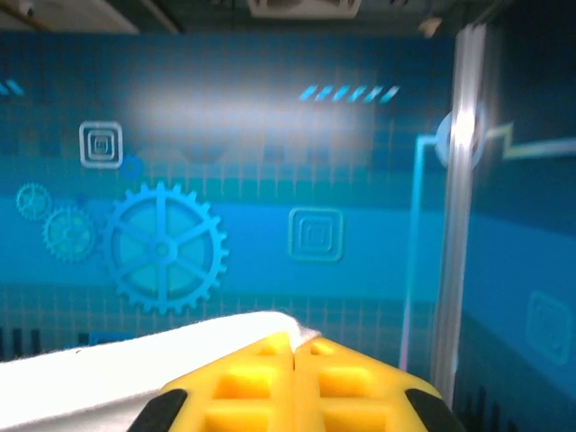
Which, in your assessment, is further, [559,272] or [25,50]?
[25,50]

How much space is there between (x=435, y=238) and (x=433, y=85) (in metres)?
0.301

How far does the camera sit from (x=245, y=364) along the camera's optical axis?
0.073 metres

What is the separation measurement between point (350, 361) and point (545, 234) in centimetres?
50.4

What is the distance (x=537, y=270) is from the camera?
472 millimetres

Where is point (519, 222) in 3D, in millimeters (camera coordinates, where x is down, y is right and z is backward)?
(5, 341, -516)

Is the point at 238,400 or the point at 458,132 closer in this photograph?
the point at 238,400

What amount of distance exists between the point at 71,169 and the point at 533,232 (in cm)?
84.5

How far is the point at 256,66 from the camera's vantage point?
0.692 m

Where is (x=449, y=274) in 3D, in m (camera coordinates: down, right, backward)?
(0.111, 0.322, -0.704)

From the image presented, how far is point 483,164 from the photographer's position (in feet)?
2.046

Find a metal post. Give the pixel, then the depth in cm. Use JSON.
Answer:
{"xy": [463, 180], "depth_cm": 67.2}

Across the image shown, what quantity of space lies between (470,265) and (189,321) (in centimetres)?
58.6

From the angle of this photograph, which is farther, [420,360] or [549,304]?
[420,360]

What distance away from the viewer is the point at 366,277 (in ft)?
2.417

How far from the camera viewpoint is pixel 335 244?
2.401ft

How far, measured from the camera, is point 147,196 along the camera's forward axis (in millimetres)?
737

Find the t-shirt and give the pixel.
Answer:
(136, 373)

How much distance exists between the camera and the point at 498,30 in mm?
587
